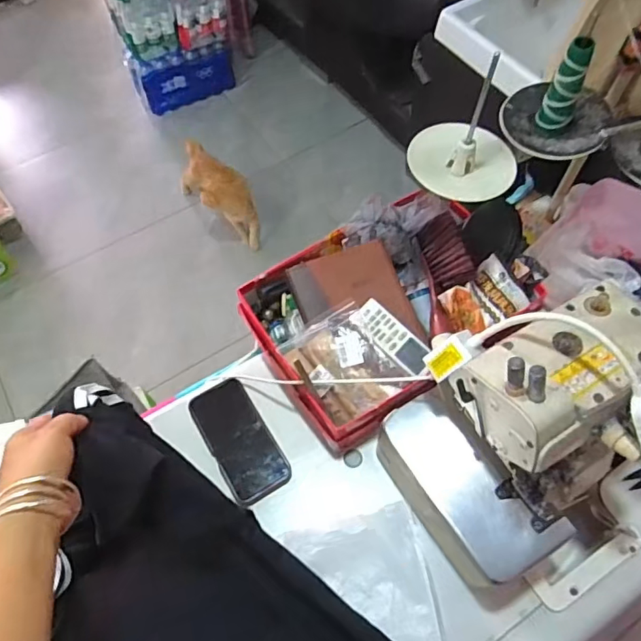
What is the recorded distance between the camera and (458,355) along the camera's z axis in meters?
0.552

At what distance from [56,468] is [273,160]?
1550 millimetres

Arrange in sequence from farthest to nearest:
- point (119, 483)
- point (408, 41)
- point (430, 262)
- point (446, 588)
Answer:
1. point (408, 41)
2. point (430, 262)
3. point (446, 588)
4. point (119, 483)

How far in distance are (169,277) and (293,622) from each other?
1.209 meters

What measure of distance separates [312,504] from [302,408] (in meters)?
0.125

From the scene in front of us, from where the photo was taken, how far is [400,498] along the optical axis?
2.189 ft

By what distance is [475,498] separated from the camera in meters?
0.584

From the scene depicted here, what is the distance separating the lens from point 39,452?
16.35 inches

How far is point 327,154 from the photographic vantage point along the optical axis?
1.886m

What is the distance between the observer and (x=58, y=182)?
6.798 feet

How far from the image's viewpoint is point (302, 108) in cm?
213.5

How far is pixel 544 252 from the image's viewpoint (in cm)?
79.9

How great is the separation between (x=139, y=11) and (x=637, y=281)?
5.858 feet

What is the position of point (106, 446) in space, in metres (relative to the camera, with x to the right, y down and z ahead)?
(-0.190, 0.111, 0.469)

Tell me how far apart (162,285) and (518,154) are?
124.3 centimetres

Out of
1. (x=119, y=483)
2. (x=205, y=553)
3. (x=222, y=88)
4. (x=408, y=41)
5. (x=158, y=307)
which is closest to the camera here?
(x=119, y=483)

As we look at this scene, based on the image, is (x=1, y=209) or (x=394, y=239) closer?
(x=394, y=239)

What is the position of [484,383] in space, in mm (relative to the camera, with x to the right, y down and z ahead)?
(157, 60, 503)

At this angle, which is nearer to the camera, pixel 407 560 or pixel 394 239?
pixel 407 560

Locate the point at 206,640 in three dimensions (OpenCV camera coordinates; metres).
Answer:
(-0.119, 0.336, 0.551)

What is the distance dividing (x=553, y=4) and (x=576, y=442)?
1.350 m

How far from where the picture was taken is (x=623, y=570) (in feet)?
2.043

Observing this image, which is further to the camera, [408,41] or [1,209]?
[1,209]
